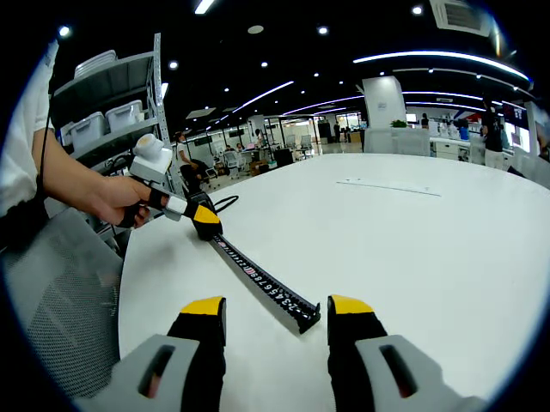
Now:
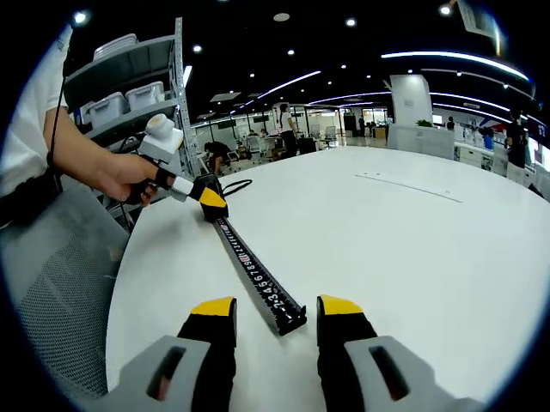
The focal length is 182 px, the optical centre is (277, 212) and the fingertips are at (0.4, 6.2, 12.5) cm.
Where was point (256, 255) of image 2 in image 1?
[260, 266]
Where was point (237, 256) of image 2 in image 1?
[242, 269]
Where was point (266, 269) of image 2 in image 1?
[274, 278]
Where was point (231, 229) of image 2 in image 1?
[229, 245]
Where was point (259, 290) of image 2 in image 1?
[272, 297]
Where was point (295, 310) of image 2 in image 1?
[310, 309]
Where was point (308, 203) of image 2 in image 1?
[299, 213]
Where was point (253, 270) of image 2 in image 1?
[262, 281]
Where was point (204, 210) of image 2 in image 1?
[197, 229]
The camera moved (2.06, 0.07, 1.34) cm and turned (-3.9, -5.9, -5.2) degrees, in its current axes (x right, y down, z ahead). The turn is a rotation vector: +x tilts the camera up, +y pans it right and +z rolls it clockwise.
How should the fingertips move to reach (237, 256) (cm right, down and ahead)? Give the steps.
Match in image 1: (242, 269)
Lens distortion: small
With the camera's turn undone = (242, 269) rotated by (3.9, 5.9, 5.2) degrees = (257, 252)
Parallax in x = 257 - 237 = 20 px
Pixels from centre = 257 - 277 = -20 px
Depth = (focal length * move right - pixels from centre * move ahead) / parallax = (182 * 2.06 - (-20) * 1.34) / 20 = (374.92 - (-26.8)) / 20 = 401.72 / 20 = 20.1 cm
Right of the camera: about -4.6 cm
Down from the camera: about 5.0 cm
From the fingertips = (right, down, depth) - fingertips = (-4.6, 5.0, 20.1) - (0.4, 6.2, 12.5) = (-5.0, -1.2, 7.6) cm
Between the fingers? no
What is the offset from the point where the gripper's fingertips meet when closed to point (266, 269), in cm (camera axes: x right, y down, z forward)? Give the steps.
Match in image 1: (274, 278)
Lens distortion: small
With the camera's turn undone = (274, 278) rotated by (3.9, 5.9, 5.2) degrees = (287, 265)
Parallax in x = 287 - 266 = 21 px
Pixels from centre = 287 - 277 = 10 px
Depth = (focal length * move right - pixels from centre * move ahead) / parallax = (182 * 2.06 - 10 * 1.34) / 21 = (374.92 - 13.4) / 21 = 361.52 / 21 = 17.2 cm
Right of the camera: about -1.1 cm
Down from the camera: about 5.6 cm
From the fingertips = (right, down, depth) - fingertips = (-1.1, 5.6, 17.2) - (0.4, 6.2, 12.5) = (-1.5, -0.6, 4.7) cm
Between the fingers? no
